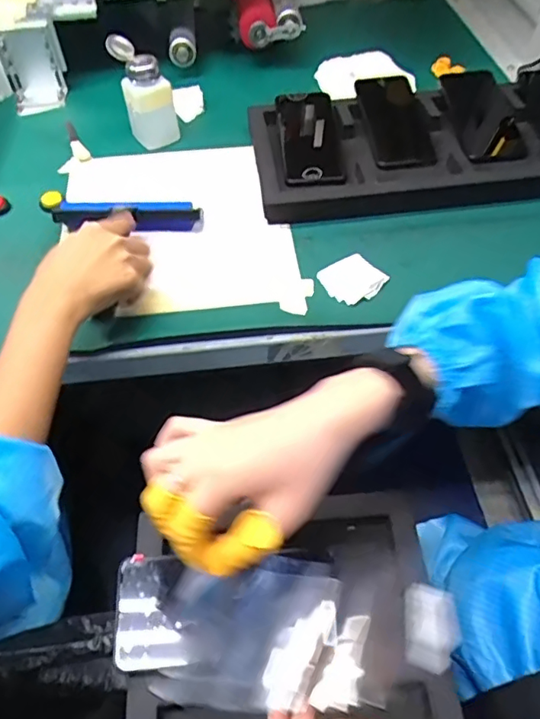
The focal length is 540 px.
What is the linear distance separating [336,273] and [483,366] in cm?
26.7

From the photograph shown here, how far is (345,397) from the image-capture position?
328 millimetres

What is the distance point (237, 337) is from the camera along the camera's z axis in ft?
1.739

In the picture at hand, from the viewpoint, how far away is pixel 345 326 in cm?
53.0

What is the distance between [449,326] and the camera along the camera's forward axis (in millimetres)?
332

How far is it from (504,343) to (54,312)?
33.3 centimetres

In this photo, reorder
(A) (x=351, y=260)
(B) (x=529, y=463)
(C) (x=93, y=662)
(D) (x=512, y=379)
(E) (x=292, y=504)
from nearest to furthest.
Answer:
(E) (x=292, y=504), (D) (x=512, y=379), (C) (x=93, y=662), (A) (x=351, y=260), (B) (x=529, y=463)

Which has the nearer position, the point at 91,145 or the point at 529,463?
the point at 91,145

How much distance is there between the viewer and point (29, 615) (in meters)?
0.618

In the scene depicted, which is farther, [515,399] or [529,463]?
[529,463]

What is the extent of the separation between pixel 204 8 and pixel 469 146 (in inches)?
24.62

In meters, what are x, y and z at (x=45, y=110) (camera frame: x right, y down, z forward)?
(-0.350, -0.388, 0.840)

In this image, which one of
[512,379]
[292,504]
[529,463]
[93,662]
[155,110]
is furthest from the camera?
[529,463]

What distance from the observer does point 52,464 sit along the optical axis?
381 mm

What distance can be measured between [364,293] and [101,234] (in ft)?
0.868

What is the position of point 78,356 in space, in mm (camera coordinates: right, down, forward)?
(-184, -3, 520)

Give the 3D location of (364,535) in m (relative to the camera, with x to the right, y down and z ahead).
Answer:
(0.077, 0.143, 0.435)

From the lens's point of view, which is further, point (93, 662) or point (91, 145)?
point (91, 145)

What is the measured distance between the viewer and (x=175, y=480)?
0.299 m

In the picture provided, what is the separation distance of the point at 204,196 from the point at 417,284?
0.959 ft

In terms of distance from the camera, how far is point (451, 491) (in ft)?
3.824

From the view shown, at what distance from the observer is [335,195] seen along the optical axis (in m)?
0.625

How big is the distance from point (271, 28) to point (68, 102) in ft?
1.144
